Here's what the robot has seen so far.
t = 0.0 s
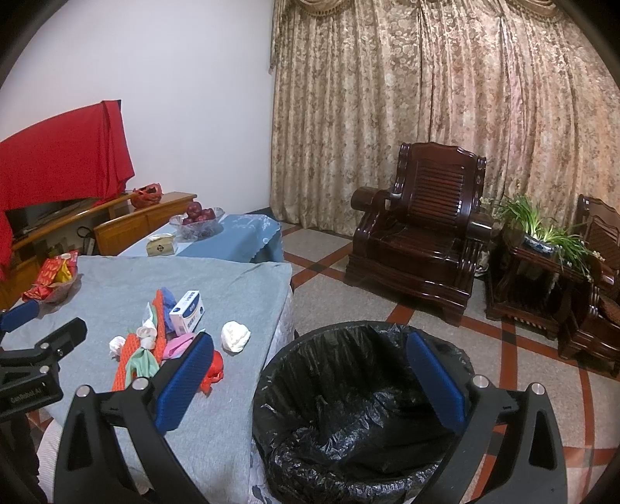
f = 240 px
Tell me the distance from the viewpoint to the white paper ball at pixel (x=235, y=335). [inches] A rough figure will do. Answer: 16
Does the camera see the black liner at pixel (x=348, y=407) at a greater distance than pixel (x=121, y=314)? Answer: No
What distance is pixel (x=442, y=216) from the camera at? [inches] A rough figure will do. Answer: 61
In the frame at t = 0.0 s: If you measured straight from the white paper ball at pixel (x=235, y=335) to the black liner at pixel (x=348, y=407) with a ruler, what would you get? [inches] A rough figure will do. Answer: 11
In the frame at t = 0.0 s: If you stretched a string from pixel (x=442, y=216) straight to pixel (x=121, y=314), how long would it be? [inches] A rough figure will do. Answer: 74
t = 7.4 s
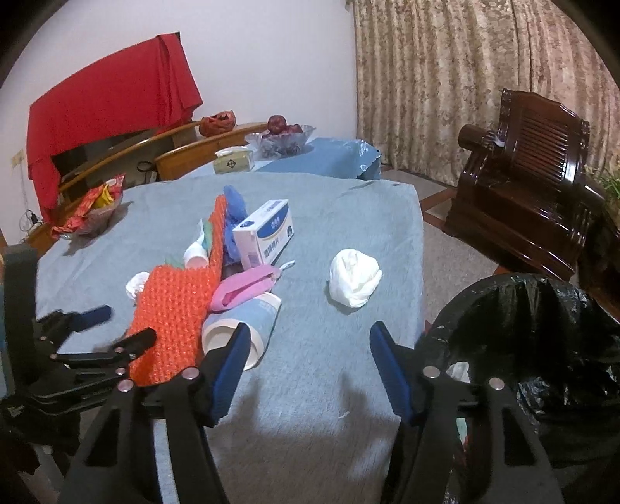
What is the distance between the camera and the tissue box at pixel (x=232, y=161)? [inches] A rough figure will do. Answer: 26
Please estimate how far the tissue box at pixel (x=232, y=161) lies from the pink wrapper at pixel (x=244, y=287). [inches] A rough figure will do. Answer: 22
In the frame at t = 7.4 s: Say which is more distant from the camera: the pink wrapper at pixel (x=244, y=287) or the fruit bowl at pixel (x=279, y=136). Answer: fruit bowl
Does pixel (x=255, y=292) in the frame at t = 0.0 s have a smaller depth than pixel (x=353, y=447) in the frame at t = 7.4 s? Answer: No
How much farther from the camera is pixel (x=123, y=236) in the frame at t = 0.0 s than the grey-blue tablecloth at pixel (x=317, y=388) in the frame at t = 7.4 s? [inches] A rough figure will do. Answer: 40
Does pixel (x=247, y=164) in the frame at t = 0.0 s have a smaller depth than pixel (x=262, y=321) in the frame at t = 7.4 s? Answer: No
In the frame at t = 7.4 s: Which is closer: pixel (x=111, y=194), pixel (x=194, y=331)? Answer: pixel (x=194, y=331)
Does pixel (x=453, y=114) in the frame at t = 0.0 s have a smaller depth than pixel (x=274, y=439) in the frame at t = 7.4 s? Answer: No
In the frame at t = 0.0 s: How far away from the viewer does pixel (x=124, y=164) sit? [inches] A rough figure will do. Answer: 44
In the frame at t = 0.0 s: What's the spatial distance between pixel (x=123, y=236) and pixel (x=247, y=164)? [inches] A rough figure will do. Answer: 63
